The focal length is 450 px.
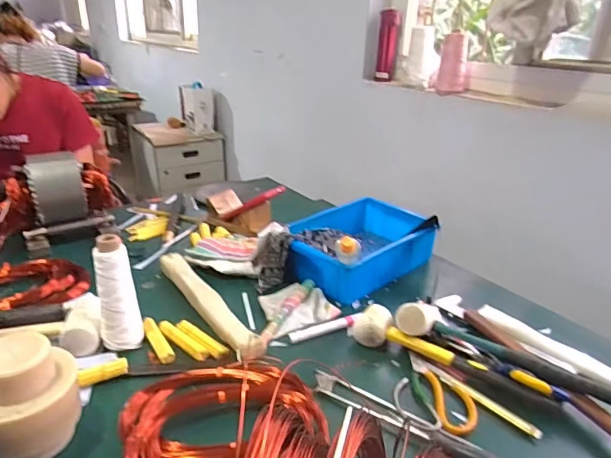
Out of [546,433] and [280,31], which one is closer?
[546,433]

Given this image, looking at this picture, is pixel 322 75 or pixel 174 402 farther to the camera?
pixel 322 75

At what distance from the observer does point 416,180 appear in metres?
1.44

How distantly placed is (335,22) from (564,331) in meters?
1.40

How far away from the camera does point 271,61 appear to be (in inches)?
87.24

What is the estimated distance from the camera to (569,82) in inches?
45.08

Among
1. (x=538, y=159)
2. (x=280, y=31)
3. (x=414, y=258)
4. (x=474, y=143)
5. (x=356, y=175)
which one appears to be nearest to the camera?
(x=414, y=258)

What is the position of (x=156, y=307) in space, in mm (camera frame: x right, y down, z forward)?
(-265, 140, 799)

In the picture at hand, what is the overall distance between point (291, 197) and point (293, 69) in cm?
103.1

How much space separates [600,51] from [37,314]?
1331 mm

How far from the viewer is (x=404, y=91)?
1464 mm

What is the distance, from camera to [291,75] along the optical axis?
2080 millimetres

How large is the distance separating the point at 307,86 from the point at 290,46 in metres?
0.24

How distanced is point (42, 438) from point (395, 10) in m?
1.55

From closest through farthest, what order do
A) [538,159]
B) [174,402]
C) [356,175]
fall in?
[174,402] < [538,159] < [356,175]

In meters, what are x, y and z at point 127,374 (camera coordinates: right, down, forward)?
(-0.244, 0.199, 0.615)

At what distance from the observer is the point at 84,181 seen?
97.8 cm

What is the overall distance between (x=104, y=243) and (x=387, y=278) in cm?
49.7

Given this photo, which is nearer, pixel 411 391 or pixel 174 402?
pixel 174 402

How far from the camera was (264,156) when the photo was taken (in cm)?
240.8

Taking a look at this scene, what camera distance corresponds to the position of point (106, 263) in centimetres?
62.9

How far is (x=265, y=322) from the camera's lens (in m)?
0.73

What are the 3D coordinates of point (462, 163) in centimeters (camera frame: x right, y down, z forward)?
(45.8, -19.0, 132.1)
